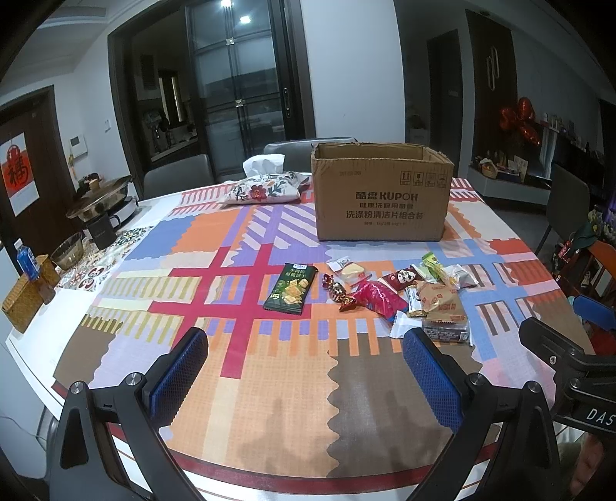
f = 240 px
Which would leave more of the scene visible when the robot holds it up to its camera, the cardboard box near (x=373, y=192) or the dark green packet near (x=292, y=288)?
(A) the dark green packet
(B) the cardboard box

(A) the dark green packet

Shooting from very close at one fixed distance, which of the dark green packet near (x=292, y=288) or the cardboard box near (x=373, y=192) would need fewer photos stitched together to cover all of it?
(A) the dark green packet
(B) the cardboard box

(A) the dark green packet

